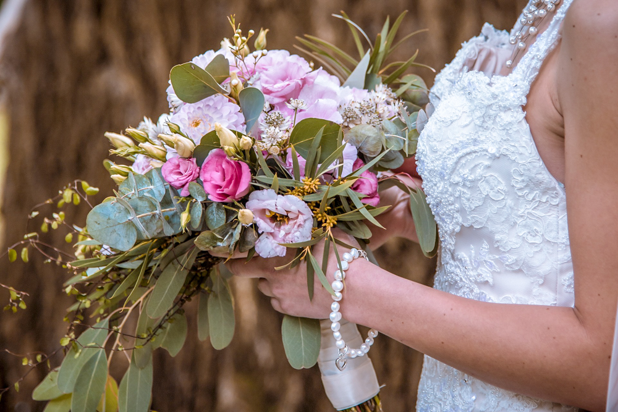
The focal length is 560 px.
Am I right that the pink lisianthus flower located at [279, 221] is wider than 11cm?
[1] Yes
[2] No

2

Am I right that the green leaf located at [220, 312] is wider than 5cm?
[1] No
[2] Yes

1

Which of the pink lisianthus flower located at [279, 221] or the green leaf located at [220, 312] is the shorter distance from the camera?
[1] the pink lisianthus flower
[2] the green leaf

1

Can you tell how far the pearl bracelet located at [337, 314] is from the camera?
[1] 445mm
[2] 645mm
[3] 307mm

1

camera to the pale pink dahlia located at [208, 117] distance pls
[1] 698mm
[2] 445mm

2

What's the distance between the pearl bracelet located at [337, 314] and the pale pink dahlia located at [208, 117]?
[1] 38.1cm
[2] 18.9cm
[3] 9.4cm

2

